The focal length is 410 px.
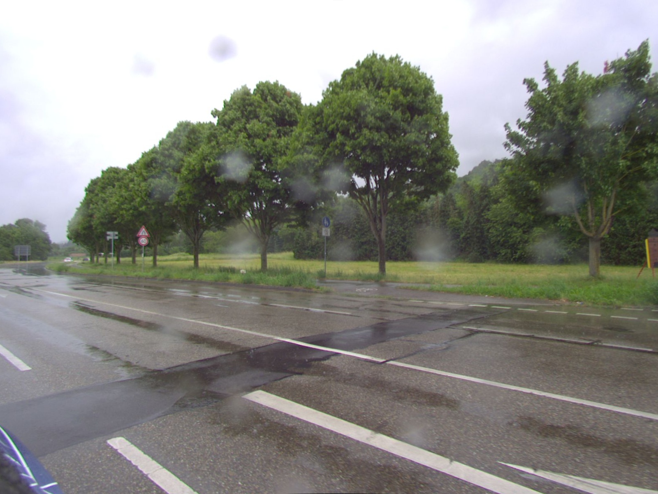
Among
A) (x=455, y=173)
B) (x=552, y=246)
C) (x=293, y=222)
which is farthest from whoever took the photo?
(x=552, y=246)

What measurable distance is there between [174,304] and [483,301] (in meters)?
9.73

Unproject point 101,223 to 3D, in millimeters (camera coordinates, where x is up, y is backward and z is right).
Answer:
(2528, -45607, -24800)

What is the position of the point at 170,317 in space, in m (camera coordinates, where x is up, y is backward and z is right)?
(-1.62, -9.91, -3.78)

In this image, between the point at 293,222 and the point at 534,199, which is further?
the point at 293,222

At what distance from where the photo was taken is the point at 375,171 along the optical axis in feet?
62.1

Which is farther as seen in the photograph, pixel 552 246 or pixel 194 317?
pixel 552 246

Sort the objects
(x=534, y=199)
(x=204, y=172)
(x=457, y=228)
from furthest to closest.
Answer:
1. (x=457, y=228)
2. (x=204, y=172)
3. (x=534, y=199)

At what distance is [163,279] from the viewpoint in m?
24.6

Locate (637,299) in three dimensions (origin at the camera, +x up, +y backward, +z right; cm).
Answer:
(-144, -1134, 872)

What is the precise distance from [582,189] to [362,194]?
9.48 metres

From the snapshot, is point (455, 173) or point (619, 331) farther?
point (455, 173)

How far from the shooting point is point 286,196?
2374 centimetres

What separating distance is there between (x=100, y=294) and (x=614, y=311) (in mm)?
17743

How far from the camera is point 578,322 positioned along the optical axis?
39.8ft

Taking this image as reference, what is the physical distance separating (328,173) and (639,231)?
106ft

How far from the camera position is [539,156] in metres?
17.5

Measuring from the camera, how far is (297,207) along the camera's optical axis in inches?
989

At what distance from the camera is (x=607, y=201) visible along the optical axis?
16.0 meters

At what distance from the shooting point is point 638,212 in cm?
1606

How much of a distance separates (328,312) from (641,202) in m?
14.0

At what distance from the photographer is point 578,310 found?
39.7 feet

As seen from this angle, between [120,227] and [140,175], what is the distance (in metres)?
16.2
